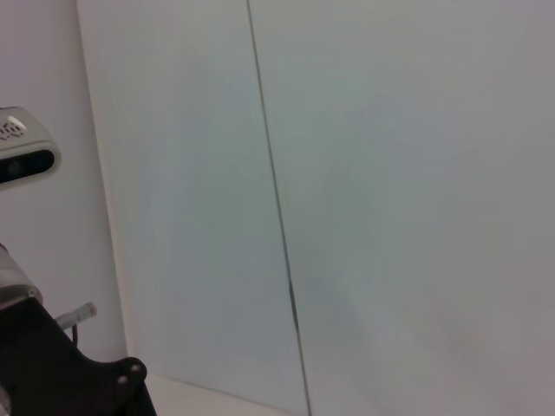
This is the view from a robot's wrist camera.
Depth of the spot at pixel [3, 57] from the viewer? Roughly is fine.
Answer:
I'd estimate 73 cm.
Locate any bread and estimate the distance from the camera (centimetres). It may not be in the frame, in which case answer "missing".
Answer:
missing
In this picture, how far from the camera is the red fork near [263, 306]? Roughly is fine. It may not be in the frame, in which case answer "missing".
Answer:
missing
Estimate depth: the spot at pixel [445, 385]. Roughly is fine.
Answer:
It's 45 cm away.
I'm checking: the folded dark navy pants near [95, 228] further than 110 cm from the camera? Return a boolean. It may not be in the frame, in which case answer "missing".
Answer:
missing
